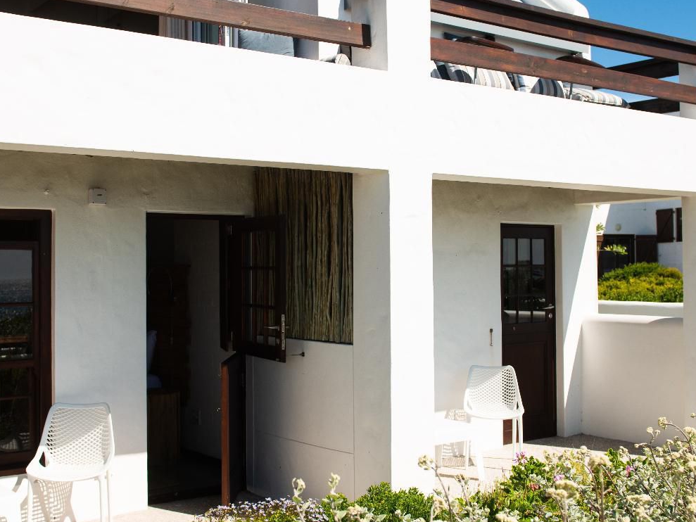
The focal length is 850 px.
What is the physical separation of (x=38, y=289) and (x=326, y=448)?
278 cm

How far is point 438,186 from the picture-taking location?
941cm

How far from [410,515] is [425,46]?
3419 millimetres

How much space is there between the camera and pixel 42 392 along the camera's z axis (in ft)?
23.1

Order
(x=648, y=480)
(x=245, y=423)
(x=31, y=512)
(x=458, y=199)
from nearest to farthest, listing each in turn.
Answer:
(x=648, y=480), (x=31, y=512), (x=245, y=423), (x=458, y=199)

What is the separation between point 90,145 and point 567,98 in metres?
5.34

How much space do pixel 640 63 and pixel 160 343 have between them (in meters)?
6.46

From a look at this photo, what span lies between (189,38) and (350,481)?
428 cm

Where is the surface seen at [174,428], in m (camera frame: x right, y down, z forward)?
(-1.99, 1.92, 9.64)

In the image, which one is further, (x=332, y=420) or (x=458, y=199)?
(x=458, y=199)

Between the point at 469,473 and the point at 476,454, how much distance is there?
764 millimetres

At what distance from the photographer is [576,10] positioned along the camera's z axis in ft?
40.4

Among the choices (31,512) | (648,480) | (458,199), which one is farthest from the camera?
(458,199)

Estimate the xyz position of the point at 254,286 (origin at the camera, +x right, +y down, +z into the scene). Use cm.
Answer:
(-89, 24, 797)

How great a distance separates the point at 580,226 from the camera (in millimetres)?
10952

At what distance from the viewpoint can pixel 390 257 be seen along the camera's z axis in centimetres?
623

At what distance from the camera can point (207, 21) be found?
5.48 m

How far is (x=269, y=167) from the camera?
730 cm

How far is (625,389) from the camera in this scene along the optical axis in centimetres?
1041

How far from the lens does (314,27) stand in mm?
6041

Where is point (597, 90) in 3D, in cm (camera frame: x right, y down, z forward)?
(305, -210, 1046)

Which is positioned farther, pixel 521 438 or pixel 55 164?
pixel 521 438
